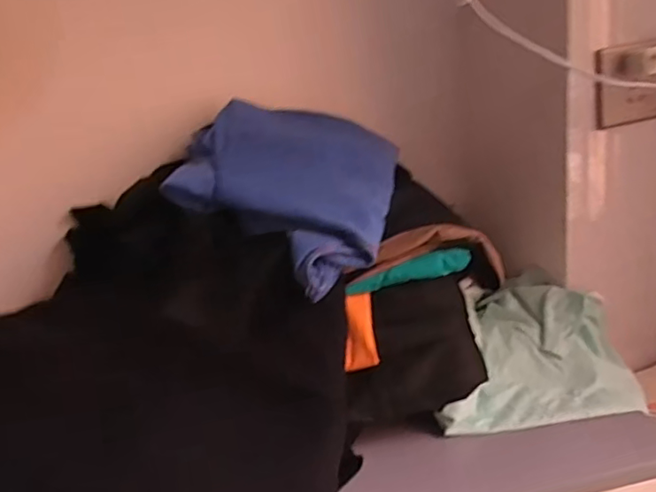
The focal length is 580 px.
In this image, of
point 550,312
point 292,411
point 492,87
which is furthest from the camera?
point 492,87

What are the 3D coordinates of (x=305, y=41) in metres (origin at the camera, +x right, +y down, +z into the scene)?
(-0.035, -0.319, 0.907)

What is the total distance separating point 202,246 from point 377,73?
0.45 m

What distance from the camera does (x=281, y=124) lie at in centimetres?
71.8

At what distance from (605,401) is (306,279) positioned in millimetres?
355

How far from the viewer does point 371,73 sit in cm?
91.2

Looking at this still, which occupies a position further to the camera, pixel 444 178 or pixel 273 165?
pixel 444 178

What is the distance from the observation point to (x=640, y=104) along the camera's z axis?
66.9 centimetres

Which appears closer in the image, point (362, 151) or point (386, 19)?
point (362, 151)

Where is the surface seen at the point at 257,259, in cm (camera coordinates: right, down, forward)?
(-7.1, 1.4, 58.0)

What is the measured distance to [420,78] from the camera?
0.89 metres

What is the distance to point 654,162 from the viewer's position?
3.000 ft

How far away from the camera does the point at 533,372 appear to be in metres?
0.69

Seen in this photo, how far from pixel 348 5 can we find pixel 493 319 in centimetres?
49.8

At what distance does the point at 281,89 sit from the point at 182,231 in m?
0.40

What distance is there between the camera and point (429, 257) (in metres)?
0.64

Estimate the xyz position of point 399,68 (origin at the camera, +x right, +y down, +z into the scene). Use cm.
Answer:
(10.8, -27.0, 89.5)

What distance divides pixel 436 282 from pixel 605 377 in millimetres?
223

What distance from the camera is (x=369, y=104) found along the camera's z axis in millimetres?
936

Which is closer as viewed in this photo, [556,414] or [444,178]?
[556,414]

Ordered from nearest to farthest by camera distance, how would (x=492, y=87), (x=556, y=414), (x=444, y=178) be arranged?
(x=556, y=414)
(x=492, y=87)
(x=444, y=178)

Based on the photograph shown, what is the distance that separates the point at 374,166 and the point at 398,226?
0.19 meters

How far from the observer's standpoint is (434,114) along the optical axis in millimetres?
904
